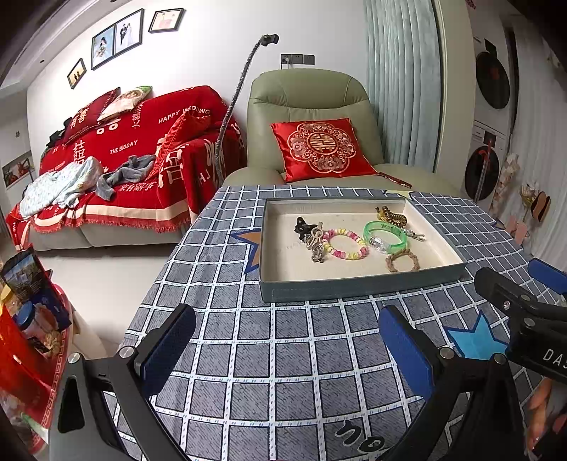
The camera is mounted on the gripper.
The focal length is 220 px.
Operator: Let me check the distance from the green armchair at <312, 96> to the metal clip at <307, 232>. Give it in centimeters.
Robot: About 105.7 cm
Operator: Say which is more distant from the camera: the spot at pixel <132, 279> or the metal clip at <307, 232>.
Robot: The spot at pixel <132, 279>
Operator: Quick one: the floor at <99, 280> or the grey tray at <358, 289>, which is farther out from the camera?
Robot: The floor
